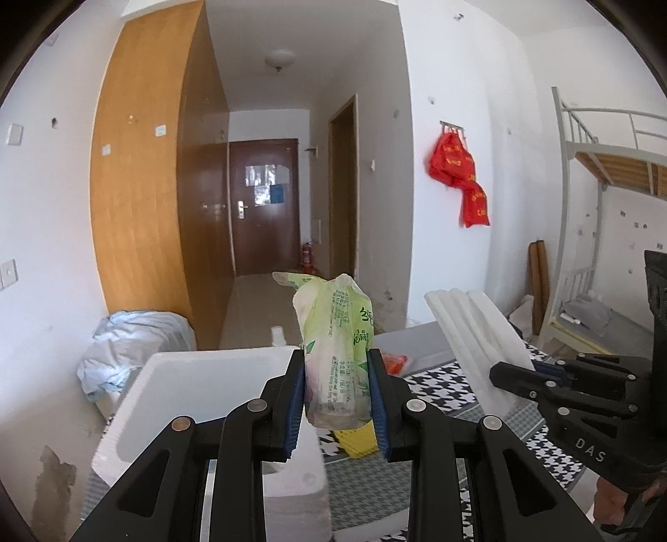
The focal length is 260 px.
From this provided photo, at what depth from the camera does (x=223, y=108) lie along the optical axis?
230.3cm

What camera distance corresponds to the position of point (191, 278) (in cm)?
131.4

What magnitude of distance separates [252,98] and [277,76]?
72.5cm

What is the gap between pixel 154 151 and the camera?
93.1 cm

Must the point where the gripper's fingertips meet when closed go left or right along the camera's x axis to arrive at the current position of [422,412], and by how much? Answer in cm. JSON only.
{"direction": "right", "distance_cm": 2.9}

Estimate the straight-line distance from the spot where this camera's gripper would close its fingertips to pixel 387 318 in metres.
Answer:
1.763

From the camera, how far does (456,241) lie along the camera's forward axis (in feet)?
4.965

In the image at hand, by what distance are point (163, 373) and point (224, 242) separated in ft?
9.852

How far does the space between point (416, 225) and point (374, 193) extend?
1.803 ft

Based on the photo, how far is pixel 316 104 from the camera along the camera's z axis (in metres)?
2.906

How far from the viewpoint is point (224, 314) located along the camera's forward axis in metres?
2.333

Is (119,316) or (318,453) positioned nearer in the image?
(318,453)

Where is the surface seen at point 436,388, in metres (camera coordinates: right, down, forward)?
(0.183, 0.179, 0.416)

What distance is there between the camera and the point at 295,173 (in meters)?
3.529

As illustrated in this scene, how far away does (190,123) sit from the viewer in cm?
114.3

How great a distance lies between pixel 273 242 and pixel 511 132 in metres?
3.368

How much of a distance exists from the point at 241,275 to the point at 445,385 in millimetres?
3731

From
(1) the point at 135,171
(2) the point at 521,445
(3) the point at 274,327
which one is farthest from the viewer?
(3) the point at 274,327

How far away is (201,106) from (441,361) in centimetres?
207.1

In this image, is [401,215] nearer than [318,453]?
No

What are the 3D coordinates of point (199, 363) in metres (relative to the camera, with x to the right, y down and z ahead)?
(-0.147, 0.080, 0.242)

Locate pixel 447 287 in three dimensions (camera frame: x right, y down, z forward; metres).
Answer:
(0.748, -0.018, 1.606)

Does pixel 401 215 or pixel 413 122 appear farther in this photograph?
pixel 401 215

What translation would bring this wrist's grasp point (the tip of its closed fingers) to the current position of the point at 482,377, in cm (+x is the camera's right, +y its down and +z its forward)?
(10.3, 2.7, 2.2)

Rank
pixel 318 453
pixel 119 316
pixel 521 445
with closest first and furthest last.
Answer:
pixel 521 445 → pixel 318 453 → pixel 119 316

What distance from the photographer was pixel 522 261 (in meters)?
1.816

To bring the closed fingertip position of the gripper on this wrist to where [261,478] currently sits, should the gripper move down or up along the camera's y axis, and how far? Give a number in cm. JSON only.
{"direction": "down", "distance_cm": 1.8}
